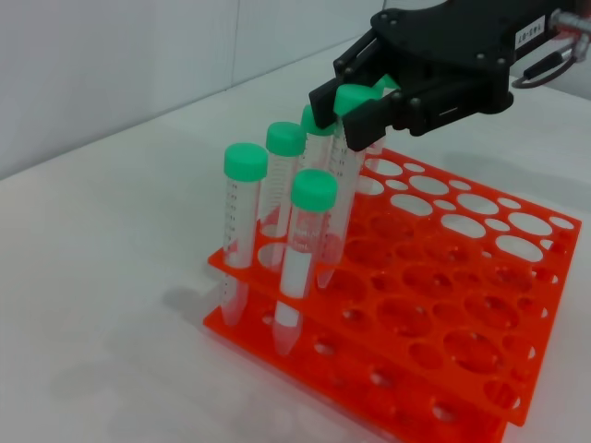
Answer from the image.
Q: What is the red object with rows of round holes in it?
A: It is a rack for holding tubes.
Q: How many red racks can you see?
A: There is one red rack.
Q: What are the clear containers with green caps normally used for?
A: Holding laboratory samples
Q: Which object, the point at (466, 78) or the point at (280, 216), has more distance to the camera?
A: The point at (280, 216).
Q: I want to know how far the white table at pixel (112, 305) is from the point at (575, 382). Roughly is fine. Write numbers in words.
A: Eleven inches.
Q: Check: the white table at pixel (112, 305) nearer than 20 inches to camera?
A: Yes.
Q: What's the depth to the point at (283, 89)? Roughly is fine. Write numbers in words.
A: Twenty-six inches.
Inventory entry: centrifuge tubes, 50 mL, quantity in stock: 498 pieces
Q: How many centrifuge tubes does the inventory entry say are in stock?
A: The entry says 498 pieces are in stock.
